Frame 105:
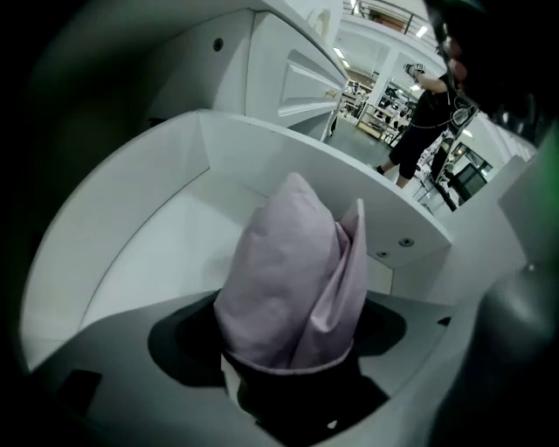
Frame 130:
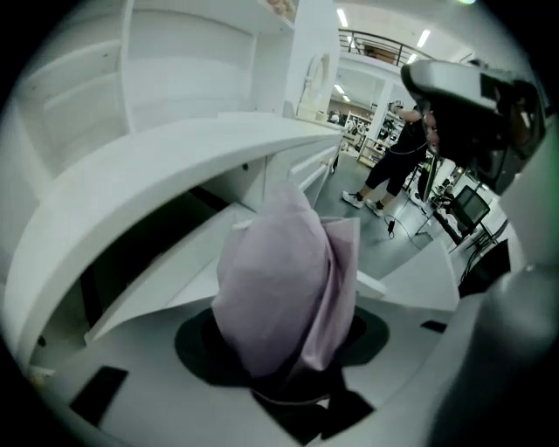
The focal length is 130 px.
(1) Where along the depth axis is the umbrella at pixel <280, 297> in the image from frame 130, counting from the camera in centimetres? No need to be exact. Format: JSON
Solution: {"answer_cm": 7}
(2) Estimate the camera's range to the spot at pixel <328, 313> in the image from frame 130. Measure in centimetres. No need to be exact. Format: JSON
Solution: {"answer_cm": 7}
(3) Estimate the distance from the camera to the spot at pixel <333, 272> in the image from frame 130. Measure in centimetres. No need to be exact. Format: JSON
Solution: {"answer_cm": 7}
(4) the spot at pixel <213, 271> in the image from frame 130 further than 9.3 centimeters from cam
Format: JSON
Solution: {"answer": true}
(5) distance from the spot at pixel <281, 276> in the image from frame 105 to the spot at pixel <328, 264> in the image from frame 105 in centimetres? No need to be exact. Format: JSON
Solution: {"answer_cm": 3}
